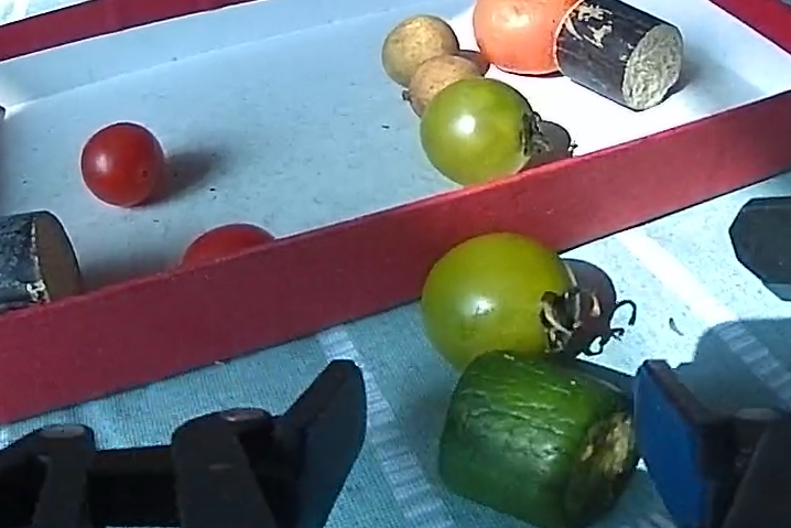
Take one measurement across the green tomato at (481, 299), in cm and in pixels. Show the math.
Actual size ≈ 3.4 cm
Opposite edges: (421, 308), (574, 286)
Size in the image = √((574 - 421)² + (308 - 286)²) = 155 px
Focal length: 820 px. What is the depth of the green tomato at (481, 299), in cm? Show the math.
Distance from the camera = focal length · actual size / size in the image = 820 · 3.4 / 155 = 18.0 cm
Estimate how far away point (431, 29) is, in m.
0.29
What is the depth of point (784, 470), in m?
0.09
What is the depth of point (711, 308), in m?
0.21
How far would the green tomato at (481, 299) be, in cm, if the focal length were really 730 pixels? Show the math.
Distance from the camera = focal length · actual size / size in the image = 730 · 3.4 / 155 = 16.0 cm
